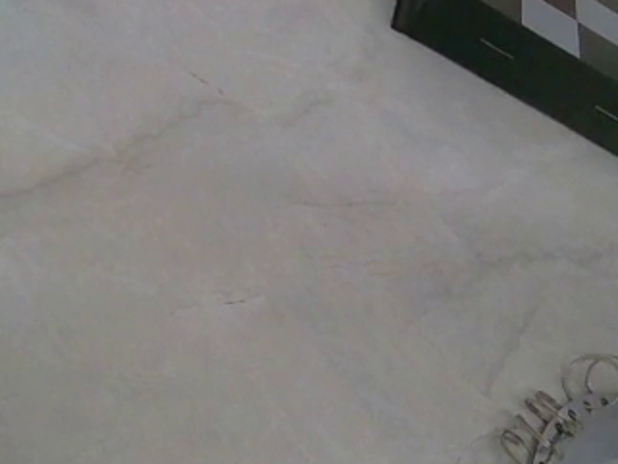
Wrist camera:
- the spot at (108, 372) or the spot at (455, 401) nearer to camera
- Looking at the spot at (108, 372) and the spot at (455, 401), what sits nearer the lens is the spot at (108, 372).
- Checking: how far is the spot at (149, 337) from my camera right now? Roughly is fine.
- Relative to the camera, the spot at (149, 337) sits at a depth of 254 millimetres.
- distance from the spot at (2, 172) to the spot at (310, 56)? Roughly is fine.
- In the real scene, the spot at (2, 172) and the spot at (310, 56) are separated by 181 millimetres, point to point.
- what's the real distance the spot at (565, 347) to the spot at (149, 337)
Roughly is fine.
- Measured point to point, the spot at (565, 347) and the spot at (149, 337) are 199 millimetres apart.
